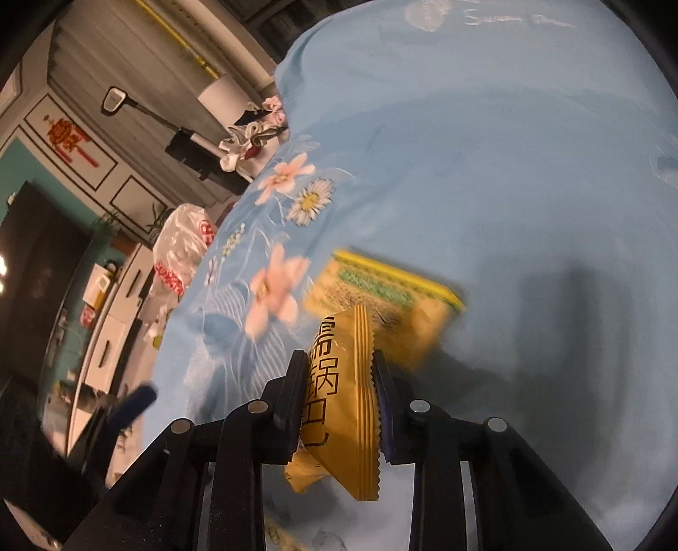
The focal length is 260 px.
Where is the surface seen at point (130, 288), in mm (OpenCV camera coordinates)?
(-1515, -8, 1484)

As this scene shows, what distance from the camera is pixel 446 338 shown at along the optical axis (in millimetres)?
144

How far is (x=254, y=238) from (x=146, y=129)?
176.4 cm

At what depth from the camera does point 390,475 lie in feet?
0.382

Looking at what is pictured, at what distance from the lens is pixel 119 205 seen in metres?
1.482

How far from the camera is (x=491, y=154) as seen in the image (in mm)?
190

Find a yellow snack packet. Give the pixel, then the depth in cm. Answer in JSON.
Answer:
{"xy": [339, 407], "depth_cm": 8.8}

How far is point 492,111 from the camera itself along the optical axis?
0.711 feet

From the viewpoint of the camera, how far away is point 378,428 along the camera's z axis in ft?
0.270

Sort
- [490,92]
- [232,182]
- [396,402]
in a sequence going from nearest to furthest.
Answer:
1. [396,402]
2. [490,92]
3. [232,182]

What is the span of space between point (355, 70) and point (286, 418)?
492 millimetres

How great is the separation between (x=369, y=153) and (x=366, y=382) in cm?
27.5

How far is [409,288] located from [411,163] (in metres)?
0.154

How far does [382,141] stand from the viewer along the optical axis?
0.934ft

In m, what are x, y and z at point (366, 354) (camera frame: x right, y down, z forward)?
(0.012, 0.028, 0.108)

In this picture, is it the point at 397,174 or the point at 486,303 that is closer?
the point at 486,303

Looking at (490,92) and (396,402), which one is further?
(490,92)

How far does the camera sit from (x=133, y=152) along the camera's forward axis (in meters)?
1.364
